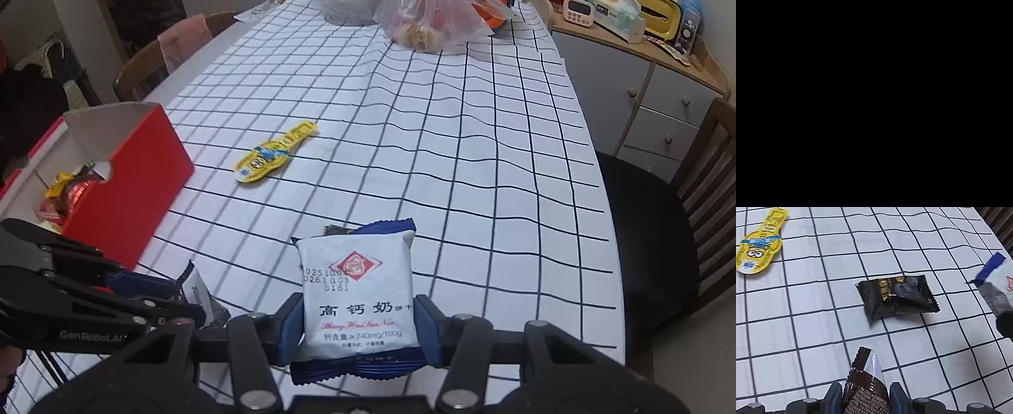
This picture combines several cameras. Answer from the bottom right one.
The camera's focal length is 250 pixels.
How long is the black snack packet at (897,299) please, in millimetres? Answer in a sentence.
The actual length of the black snack packet at (897,299) is close to 72mm.
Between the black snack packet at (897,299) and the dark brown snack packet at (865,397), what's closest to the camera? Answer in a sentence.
Of the two, the black snack packet at (897,299) and the dark brown snack packet at (865,397), the one nearest the camera is the dark brown snack packet.
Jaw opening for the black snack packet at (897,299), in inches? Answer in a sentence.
The true width of the black snack packet at (897,299) is 1.6in.
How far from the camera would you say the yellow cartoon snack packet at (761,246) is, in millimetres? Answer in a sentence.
The yellow cartoon snack packet at (761,246) lies at roughly 267mm from the camera.
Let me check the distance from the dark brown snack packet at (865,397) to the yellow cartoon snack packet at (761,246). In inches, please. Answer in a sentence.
distance from the dark brown snack packet at (865,397) to the yellow cartoon snack packet at (761,246) is roughly 8.9in
